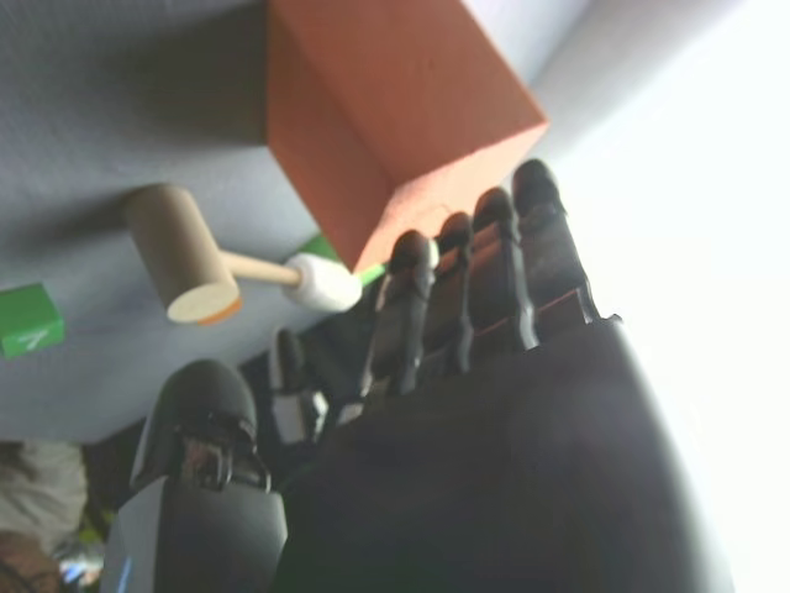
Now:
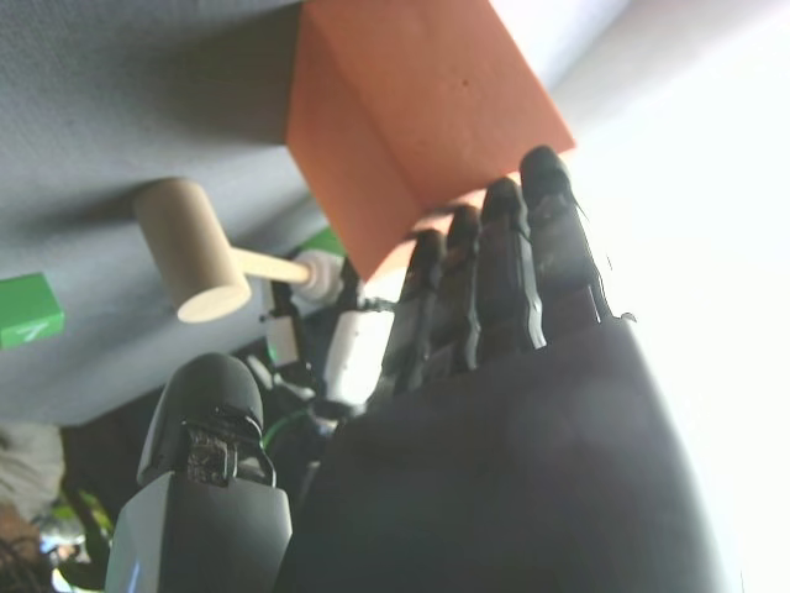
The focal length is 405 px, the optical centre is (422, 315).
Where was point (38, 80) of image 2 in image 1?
[20, 89]
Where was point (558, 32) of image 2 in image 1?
[531, 21]
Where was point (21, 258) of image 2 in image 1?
[19, 269]
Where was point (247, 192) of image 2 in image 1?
[235, 195]
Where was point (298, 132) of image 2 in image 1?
[277, 131]
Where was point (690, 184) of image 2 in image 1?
[679, 164]
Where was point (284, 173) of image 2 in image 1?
[269, 176]
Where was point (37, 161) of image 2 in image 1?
[26, 169]
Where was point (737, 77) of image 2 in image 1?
[715, 52]
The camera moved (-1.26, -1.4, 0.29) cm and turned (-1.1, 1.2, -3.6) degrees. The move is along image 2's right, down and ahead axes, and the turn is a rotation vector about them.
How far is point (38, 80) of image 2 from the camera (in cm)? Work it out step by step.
Match in image 1: (20, 89)
Lens distortion: too large to triangulate
Depth by eye ≈ 14.1 cm
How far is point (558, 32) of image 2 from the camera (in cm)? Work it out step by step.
Match in image 1: (531, 21)
Lens distortion: small
With the camera's turn undone = (531, 21) rotated by (1.1, -1.2, 3.6) degrees = (542, 18)
Parallax in x = 542 - 558 = -16 px
Pixels from centre = 542 - 422 = 120 px
Depth = (focal length * move right - pixels from centre * move ahead) / parallax = (405 * (-1.26) - 120 * 0.29) / (-16) = (-510.3 - 34.8) / (-16) = -545.1 / (-16) = 34.1 cm
